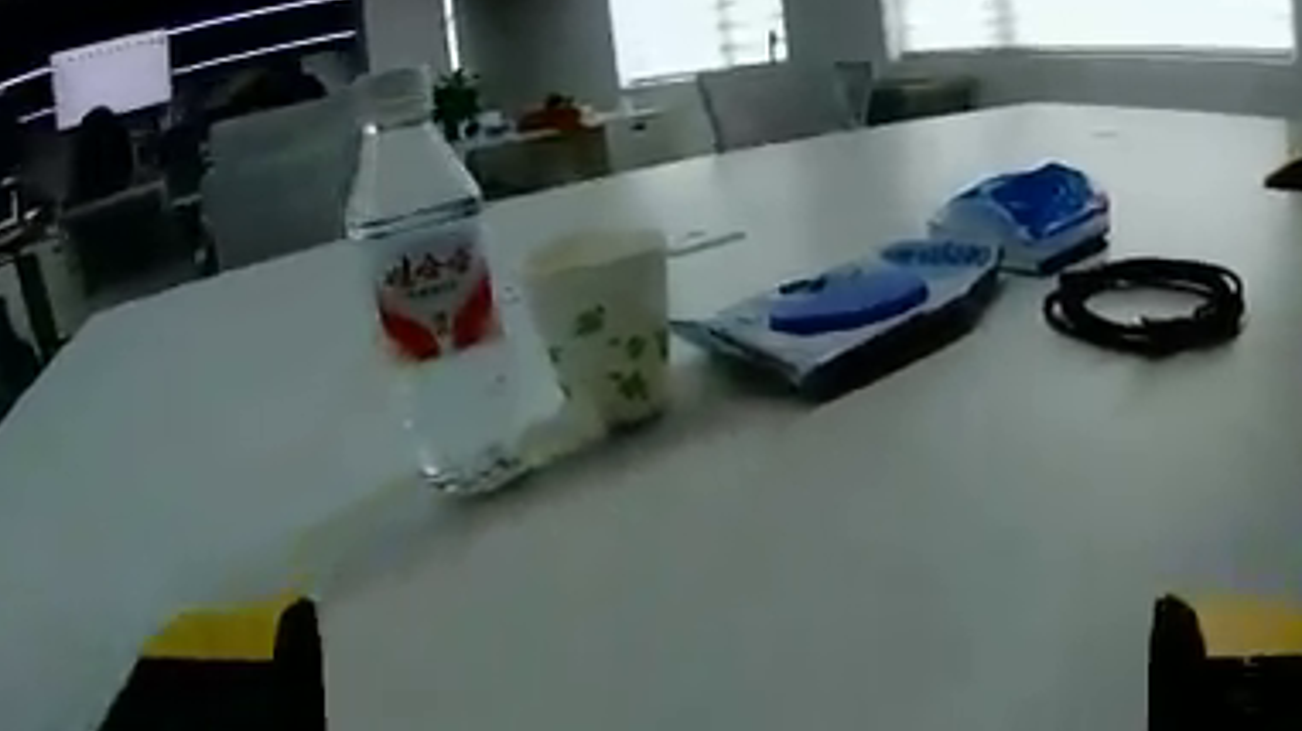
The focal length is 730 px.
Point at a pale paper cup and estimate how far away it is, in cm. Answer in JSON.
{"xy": [596, 285], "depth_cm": 30.6}
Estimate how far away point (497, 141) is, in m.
3.394
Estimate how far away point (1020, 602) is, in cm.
19.2
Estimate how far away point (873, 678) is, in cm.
17.3
